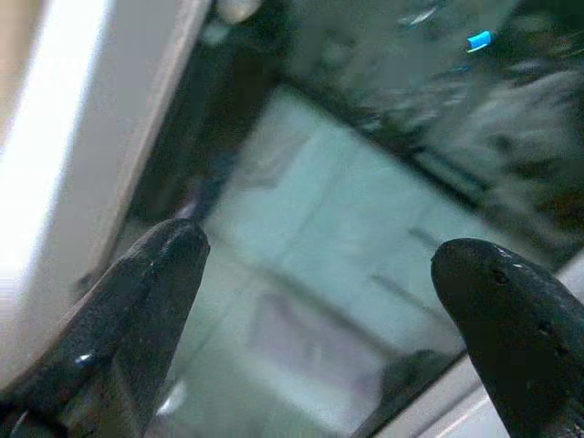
For point (x=265, y=402) and point (x=157, y=350), how much farther from the camera is the first? Measure in centimeters. Format: JSON
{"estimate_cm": 76.7}
What's the depth to point (x=145, y=397)? Measure in centimeters. Format: JSON
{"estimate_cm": 6.9}
Give the depth of point (x=179, y=297) relative to the camera. Measure in centimeters. Format: JSON
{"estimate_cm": 8.2}
If I'm looking through this camera, how far away is point (x=516, y=371)? Measure in centimeters. Format: JSON
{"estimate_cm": 7.2}
Could you estimate how far point (x=279, y=278) is from the camera? Measure in centimeters. Format: JSON
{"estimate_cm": 77.5}
Tell me how far into the scene point (x=471, y=242) sits, measured from the camera. Measure in centimeters. Format: JSON
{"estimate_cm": 8.8}
Based on this photo, what's the distance between point (x=471, y=242) and point (x=179, y=297)? Measure in centimeters. Format: JSON
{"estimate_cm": 7.0}
